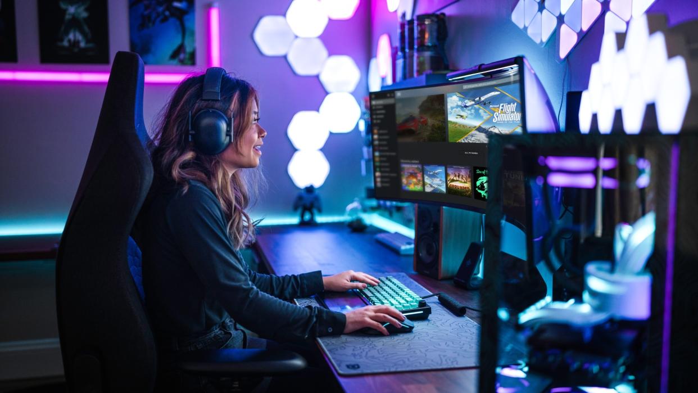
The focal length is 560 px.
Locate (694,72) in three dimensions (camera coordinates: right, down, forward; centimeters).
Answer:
(58, -21, 95)

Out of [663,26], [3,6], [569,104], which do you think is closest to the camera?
[663,26]

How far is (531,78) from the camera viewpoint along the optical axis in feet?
4.21

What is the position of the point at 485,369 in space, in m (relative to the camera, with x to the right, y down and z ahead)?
(0.16, 0.20, 0.66)

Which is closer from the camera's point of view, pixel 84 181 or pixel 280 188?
pixel 84 181

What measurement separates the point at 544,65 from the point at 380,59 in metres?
1.38

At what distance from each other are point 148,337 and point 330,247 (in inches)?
44.4

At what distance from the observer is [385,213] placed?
2.73 m

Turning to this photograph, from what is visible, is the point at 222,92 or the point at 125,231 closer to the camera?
the point at 125,231

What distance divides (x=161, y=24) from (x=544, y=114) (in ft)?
6.62

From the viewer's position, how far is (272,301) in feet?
3.76

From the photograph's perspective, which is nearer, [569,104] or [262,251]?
[569,104]

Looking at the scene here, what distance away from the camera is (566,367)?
645mm

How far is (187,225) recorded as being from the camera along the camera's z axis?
1134 millimetres

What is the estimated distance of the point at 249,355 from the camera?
3.41 feet

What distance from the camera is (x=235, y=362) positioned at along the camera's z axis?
101cm

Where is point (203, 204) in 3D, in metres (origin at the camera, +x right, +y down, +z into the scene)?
(-0.30, 0.02, 1.16)

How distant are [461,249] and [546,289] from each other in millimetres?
945

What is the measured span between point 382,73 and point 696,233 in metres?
2.17

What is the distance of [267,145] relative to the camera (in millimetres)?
2848

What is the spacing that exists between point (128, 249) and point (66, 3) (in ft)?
6.37

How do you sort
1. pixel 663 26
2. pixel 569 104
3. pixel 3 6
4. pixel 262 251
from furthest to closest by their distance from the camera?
1. pixel 3 6
2. pixel 262 251
3. pixel 569 104
4. pixel 663 26

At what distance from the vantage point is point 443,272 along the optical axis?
1.58m
